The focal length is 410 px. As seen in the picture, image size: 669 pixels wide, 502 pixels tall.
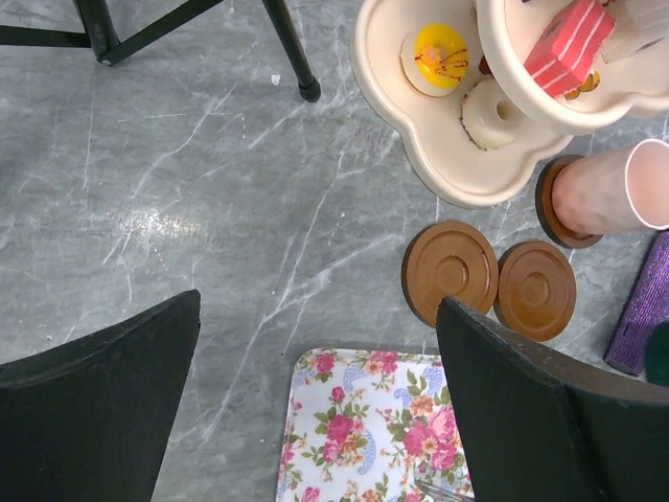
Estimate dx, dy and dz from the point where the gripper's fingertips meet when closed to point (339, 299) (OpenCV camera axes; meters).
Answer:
(0.012, 0.024, 0.227)

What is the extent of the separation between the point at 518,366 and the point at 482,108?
0.378 meters

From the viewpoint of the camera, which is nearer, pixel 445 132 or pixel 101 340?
pixel 101 340

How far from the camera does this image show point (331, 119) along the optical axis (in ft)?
1.253

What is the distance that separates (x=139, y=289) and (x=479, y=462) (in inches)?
11.33

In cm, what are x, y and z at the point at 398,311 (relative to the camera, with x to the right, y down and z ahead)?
(6.4, 5.6, 39.6)

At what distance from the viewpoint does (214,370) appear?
13.24 inches

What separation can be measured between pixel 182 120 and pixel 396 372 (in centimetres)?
29.5

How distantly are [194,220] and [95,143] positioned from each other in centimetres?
9.4

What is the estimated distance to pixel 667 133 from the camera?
0.546m

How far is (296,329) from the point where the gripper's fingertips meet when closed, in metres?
0.219

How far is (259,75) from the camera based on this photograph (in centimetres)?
36.0

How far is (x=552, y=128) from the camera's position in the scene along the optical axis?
11.33 inches

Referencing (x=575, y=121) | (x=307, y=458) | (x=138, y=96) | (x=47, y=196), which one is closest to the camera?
(x=575, y=121)

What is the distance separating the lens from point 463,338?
11.9 centimetres

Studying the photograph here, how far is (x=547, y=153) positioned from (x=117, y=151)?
1.404 ft

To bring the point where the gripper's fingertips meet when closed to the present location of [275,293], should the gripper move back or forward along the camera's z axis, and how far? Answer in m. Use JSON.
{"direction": "forward", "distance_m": 0.207}

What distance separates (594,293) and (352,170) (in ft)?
1.099

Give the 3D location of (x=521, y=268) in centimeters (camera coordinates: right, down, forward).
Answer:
(20.1, 1.6, 43.7)

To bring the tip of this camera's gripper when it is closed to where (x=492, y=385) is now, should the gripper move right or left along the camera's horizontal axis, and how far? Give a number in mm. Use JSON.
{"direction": "right", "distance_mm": 44}

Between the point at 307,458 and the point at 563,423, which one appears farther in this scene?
the point at 307,458

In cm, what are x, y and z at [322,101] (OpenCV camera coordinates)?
(-1.0, -14.1, 37.9)

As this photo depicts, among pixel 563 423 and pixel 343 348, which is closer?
pixel 563 423

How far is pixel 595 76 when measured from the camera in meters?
0.278

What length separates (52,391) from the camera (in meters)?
0.072

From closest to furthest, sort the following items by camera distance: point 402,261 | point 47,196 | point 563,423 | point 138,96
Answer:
point 563,423
point 47,196
point 138,96
point 402,261

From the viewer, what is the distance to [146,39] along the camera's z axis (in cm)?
27.1
